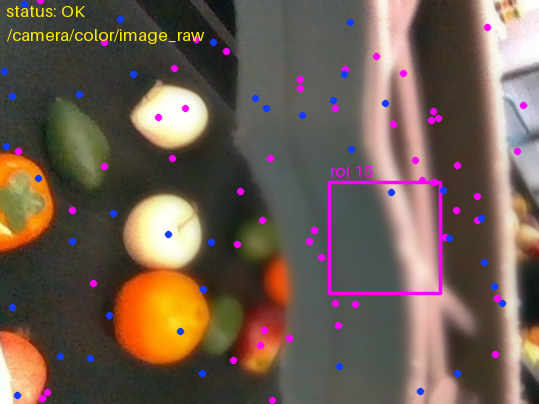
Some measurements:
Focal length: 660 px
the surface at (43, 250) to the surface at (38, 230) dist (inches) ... 2.5
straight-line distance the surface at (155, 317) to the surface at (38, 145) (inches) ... 8.2
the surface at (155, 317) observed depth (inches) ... 26.3
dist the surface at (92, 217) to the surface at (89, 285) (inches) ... 2.8
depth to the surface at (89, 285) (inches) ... 26.9
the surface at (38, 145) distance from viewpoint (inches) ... 26.2
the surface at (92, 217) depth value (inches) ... 27.8
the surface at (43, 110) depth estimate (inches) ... 26.8
